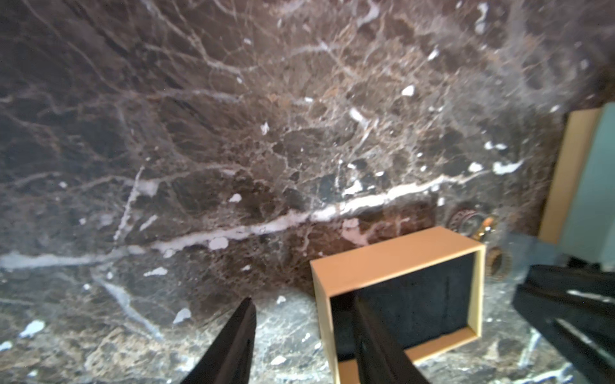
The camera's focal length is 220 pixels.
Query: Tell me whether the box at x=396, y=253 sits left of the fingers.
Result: no
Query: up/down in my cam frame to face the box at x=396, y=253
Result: up
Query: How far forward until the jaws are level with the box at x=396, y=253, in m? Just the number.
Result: 0.014
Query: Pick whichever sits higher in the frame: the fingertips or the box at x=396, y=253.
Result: the box at x=396, y=253
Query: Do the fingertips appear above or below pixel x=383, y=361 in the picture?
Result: above
